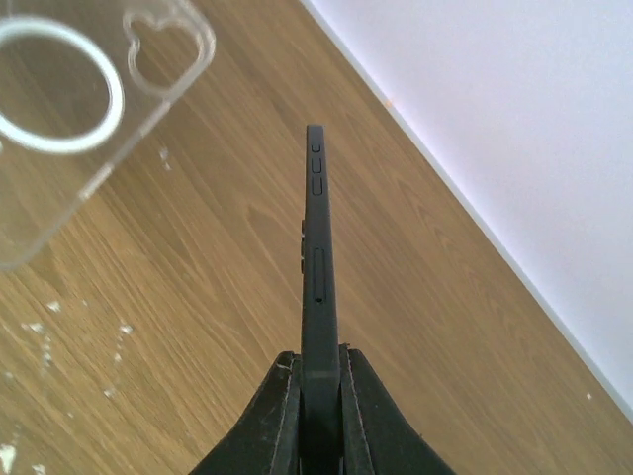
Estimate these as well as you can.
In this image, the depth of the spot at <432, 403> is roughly 34.2 centimetres.
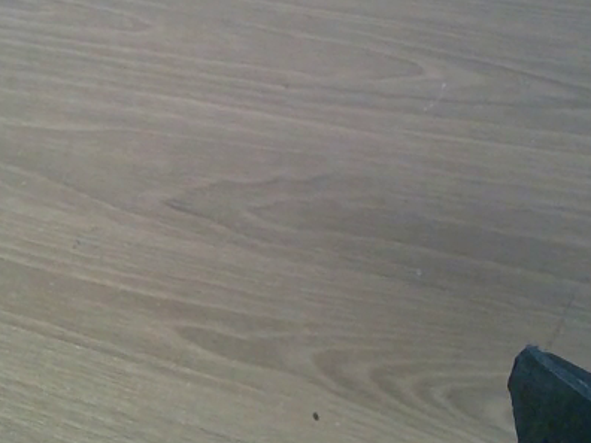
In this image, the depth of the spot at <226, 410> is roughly 23.2 centimetres.
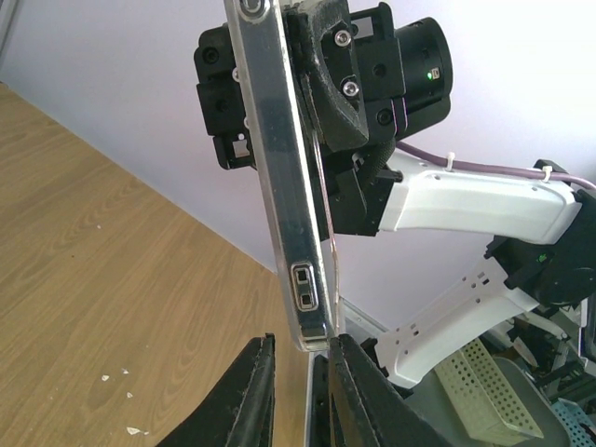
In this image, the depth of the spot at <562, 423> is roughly 90.0 centimetres.
